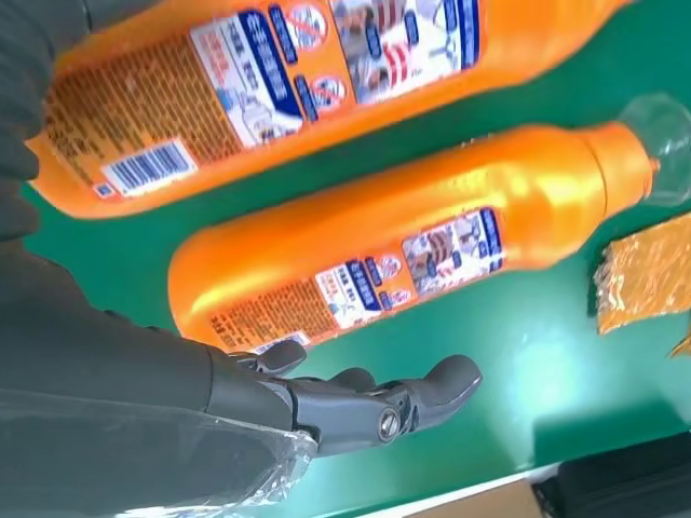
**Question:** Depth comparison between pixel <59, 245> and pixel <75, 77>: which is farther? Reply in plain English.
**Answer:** Pixel <59, 245>.

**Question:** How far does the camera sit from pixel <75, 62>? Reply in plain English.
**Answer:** Depth: 15.4 centimetres.

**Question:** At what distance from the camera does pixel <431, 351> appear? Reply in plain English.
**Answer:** 42.0 centimetres or so.

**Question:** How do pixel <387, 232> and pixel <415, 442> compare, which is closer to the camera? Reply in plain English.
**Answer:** It's pixel <387, 232>.

